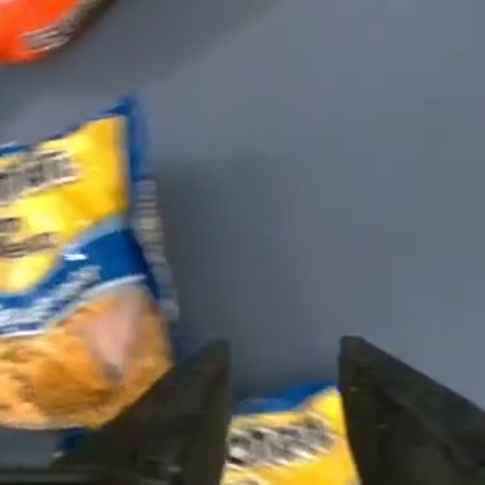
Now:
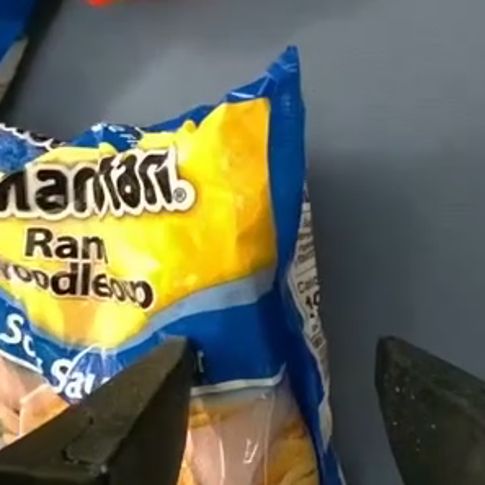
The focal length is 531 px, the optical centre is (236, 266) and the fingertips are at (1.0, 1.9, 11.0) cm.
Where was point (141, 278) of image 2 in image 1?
[46, 229]
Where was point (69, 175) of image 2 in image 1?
out of view
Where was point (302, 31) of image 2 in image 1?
[139, 84]
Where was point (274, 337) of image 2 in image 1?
[134, 251]
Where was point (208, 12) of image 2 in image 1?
[73, 73]
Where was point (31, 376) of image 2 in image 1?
out of view
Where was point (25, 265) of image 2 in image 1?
out of view
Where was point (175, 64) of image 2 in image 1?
[50, 105]
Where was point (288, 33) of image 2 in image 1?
[128, 85]
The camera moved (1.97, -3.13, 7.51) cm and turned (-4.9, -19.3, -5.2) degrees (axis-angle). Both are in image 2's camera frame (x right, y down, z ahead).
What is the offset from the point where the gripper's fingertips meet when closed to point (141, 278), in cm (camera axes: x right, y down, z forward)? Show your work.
Same point in image 1: (46, 229)
Lens distortion: small
Corrected for the turn = (46, 229) rotated by (4.9, 19.3, 5.2) degrees = (237, 178)
Disparity in y = 178 - 278 = -100 px
Pixels from centre = 178 - 266 = -88 px
Depth = (focal length * move down - pixels from centre * move ahead) / disparity = (531 * (-3.13) - (-88) * 7.51) / (-100) = (-1662.03 - (-660.88)) / (-100) = -1001.15 / (-100) = 10.0 cm
Right of the camera = (x - centre x) * depth / focal length = (141 - 236) * 10.0 / 531 = -1.8 cm
Down from the camera = (y - centre y) * depth / focal length = (278 - 266) * 10.0 / 531 = 0.2 cm
Offset = (right, down, depth) - fingertips = (-1.8, 0.2, 10.0) - (1.0, 1.9, 11.0) = (-2.8, -1.7, -1.0) cm
Is that point where the fingertips would close? no
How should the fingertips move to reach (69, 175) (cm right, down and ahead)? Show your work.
Same point in image 1: out of view, so can't triangulate
Depth: about 10.7 cm
Right of the camera = (x - centre x) * depth / focal length = (69 - 236) * 10.7 / 531 = -3.4 cm
Down from the camera = (y - centre y) * depth / focal length = (175 - 266) * 10.7 / 531 = -1.8 cm
Offset = (right, down, depth) - fingertips = (-3.4, -1.8, 10.7) - (1.0, 1.9, 11.0) = (-4.4, -3.7, -0.3) cm
Is that point where the fingertips would close? no
